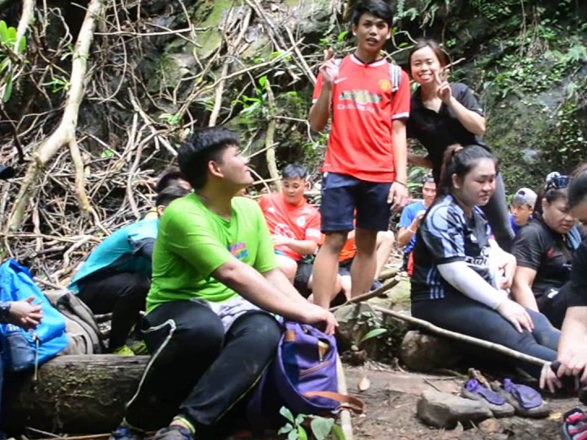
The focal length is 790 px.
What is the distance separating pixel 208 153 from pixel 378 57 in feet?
5.05

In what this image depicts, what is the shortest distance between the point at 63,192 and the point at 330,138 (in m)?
4.44

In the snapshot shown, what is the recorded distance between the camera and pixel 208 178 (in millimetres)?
3609

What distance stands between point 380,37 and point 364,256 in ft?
4.25

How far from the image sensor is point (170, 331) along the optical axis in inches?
136

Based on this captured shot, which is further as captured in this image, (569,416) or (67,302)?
(67,302)

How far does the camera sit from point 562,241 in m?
4.90

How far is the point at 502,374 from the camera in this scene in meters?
4.26

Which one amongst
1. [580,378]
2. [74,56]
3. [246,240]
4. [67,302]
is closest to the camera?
[580,378]

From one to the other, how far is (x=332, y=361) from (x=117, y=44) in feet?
24.5

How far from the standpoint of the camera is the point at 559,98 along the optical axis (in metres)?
8.85

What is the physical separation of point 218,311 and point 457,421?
1204mm

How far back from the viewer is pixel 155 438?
3.27 meters

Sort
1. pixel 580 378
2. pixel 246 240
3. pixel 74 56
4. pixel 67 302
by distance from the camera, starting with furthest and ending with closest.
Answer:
1. pixel 74 56
2. pixel 67 302
3. pixel 246 240
4. pixel 580 378

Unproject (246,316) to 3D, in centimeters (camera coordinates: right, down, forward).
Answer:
(-21, 44, 361)

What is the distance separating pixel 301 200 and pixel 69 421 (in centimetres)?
278

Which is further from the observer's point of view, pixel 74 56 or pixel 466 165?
pixel 74 56

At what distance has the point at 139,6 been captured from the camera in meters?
10.7

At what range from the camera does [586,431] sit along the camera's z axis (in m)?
3.04

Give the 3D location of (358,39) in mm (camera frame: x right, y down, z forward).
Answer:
(374, -1034, 4502)

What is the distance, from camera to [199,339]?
3459 millimetres

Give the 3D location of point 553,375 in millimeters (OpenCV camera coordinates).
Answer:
(1026, 616, 3064)

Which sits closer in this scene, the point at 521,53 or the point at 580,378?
the point at 580,378
